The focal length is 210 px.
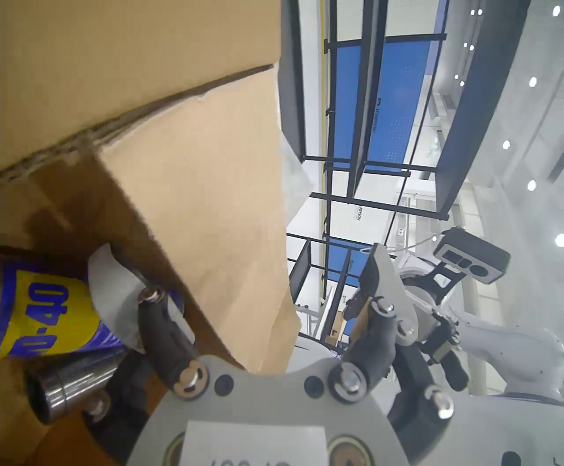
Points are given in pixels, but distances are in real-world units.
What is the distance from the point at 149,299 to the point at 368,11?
0.766 metres

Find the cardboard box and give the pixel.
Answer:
[197,176]

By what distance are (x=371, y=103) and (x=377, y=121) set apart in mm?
1915

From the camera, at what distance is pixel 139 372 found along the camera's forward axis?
0.263 feet

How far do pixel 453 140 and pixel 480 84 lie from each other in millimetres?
213

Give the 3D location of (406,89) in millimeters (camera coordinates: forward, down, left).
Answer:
(2110, -1546, -1437)

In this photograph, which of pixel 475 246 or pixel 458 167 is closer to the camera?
pixel 475 246

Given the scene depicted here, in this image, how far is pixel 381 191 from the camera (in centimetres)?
299.0

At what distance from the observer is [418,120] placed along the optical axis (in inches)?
88.48

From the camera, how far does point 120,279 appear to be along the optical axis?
0.251 ft

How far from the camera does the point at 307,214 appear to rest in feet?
9.287

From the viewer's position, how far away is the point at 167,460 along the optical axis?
0.141 ft

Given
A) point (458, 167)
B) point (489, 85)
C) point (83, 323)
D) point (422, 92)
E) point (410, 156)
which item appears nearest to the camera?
point (83, 323)

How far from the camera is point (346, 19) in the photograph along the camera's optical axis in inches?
77.36

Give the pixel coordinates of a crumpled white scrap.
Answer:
[295, 185]

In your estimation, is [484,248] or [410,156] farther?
[410,156]

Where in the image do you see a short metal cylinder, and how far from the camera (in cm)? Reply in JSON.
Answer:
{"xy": [65, 384], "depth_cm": 15.1}

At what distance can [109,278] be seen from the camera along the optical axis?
2.94 inches

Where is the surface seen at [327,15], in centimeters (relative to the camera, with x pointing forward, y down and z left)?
(200.1, -226.5, -59.4)
